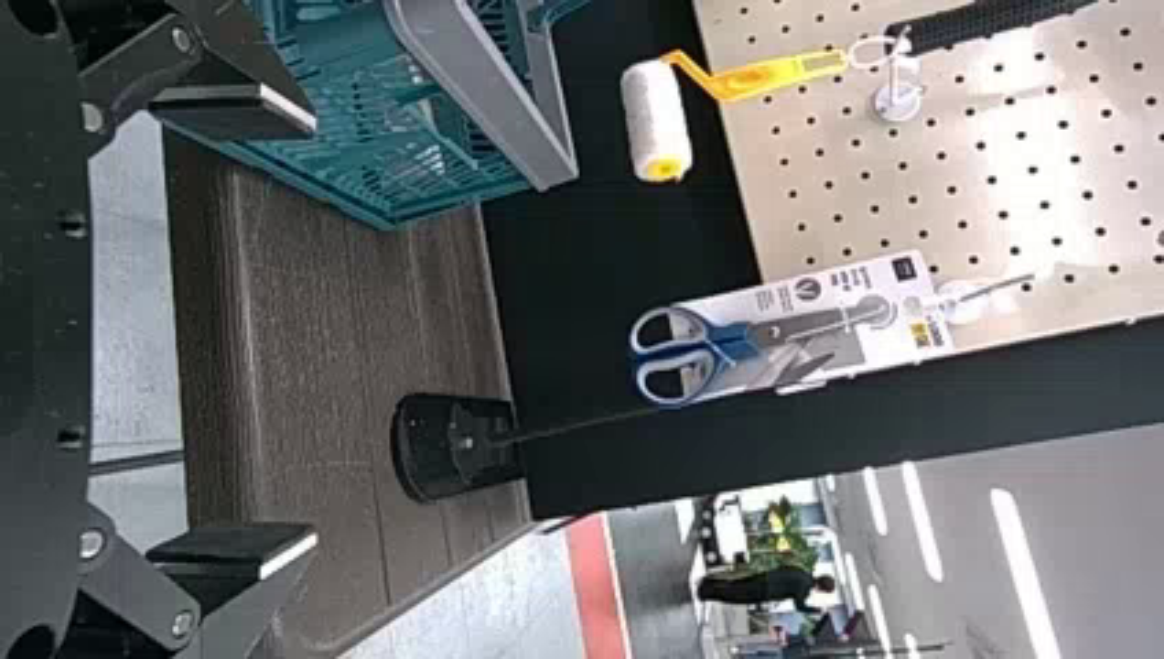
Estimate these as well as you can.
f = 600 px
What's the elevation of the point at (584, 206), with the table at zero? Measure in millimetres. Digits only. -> 116
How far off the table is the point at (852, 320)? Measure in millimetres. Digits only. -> 316
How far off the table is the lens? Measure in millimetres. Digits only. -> 238
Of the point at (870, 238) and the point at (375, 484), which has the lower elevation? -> point at (375, 484)
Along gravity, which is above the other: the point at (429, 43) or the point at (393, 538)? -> point at (429, 43)
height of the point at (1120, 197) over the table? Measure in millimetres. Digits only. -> 531
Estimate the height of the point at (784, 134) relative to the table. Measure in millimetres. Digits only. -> 312
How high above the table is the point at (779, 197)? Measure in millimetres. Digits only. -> 297
